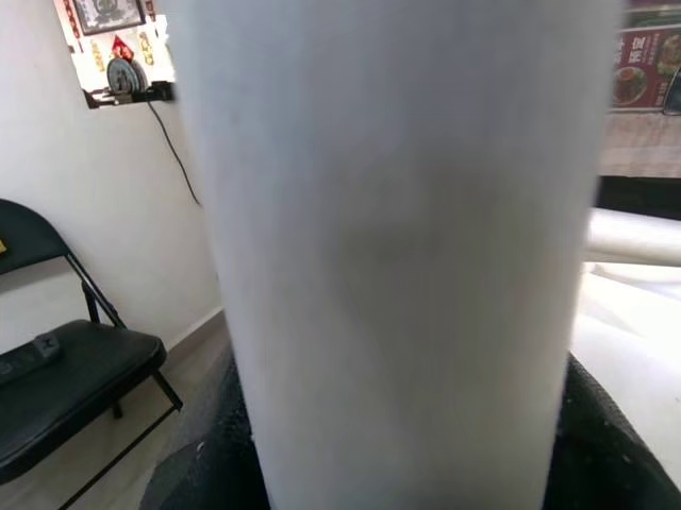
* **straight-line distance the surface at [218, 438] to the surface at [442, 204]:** 0.044m
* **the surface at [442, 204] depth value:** 0.049m
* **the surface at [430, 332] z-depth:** 0.054m
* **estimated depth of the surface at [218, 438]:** 0.061m
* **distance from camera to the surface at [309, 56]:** 0.045m
